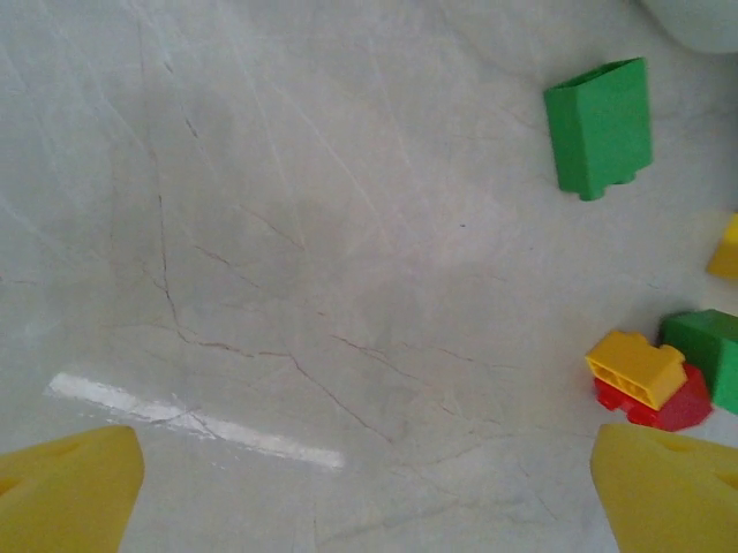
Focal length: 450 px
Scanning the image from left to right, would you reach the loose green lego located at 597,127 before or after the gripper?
After.
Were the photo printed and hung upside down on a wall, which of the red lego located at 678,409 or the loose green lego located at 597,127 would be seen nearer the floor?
The loose green lego.
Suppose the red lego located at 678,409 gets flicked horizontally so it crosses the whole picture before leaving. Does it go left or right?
Left.
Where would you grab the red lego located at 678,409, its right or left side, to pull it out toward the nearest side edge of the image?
Right.
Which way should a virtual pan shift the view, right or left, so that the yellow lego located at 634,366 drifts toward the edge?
Left.
